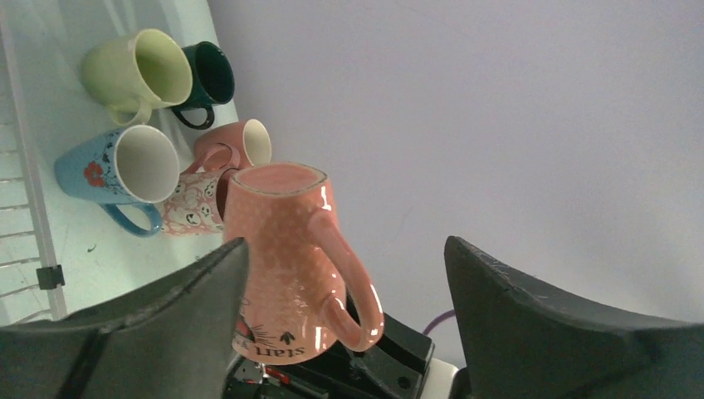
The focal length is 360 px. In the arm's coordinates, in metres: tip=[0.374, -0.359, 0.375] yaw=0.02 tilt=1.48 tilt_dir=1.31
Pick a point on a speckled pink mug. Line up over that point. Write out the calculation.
Speckled pink mug: pixel (280, 204)
Spot straight below the gripper: (289, 249)
Gap right in the image ~ -0.010 m
Gap up in the image ~ 0.018 m
Image right, in the arm's axes = (cos(yaw), sin(yaw)) = (cos(0.02), sin(0.02)) = (1.000, 0.020)
Image up, in the arm's axes = (-sin(yaw), cos(yaw)) = (-0.020, 1.000)
Move = gap right * image right + gap up * image up = -0.010 * (1.000, 0.020) + 0.018 * (-0.020, 1.000) = (-0.010, 0.018) m
New position = tip + move = (0.374, -0.359) + (-0.010, 0.018) = (0.364, -0.341) m
Length of the move = sqrt((-0.010)**2 + 0.018**2) = 0.021 m
Lined up already (within 0.02 m)? 0.021 >= 0.02, so no
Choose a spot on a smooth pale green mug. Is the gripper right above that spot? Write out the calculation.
Smooth pale green mug: pixel (135, 70)
Spot straight below the gripper: (289, 249)
Gap right in the image ~ 0.072 m (as if seen from straight overhead; perspective puts the point's pixel left of the landing spot)
Gap up in the image ~ 0.242 m
Image right, in the arm's axes = (cos(yaw), sin(yaw)) = (cos(0.02), sin(0.02)) = (1.000, 0.020)
Image up, in the arm's axes = (-sin(yaw), cos(yaw)) = (-0.020, 1.000)
Move = gap right * image right + gap up * image up = 0.072 * (1.000, 0.020) + 0.242 * (-0.020, 1.000) = (0.067, 0.243) m
New position = tip + move = (0.374, -0.359) + (0.067, 0.243) = (0.441, -0.116) m
Length of the move = sqrt(0.067**2 + 0.243**2) = 0.252 m
Lined up (within 0.02 m)? 0.252 >= 0.02, so no
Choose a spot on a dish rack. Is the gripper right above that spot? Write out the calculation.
Dish rack: pixel (21, 230)
Spot straight below the gripper: (289, 249)
Gap right in the image ~ 0.071 m (as if seen from straight overhead; perspective puts the point's pixel left of the landing spot)
Gap up in the image ~ 0.068 m
Image right, in the arm's axes = (cos(yaw), sin(yaw)) = (cos(0.02), sin(0.02)) = (1.000, 0.020)
Image up, in the arm's axes = (-sin(yaw), cos(yaw)) = (-0.020, 1.000)
Move = gap right * image right + gap up * image up = 0.071 * (1.000, 0.020) + 0.068 * (-0.020, 1.000) = (0.070, 0.069) m
New position = tip + move = (0.374, -0.359) + (0.070, 0.069) = (0.444, -0.290) m
Length of the move = sqrt(0.070**2 + 0.069**2) = 0.098 m
Lined up (within 0.02 m)? 0.098 >= 0.02, so no
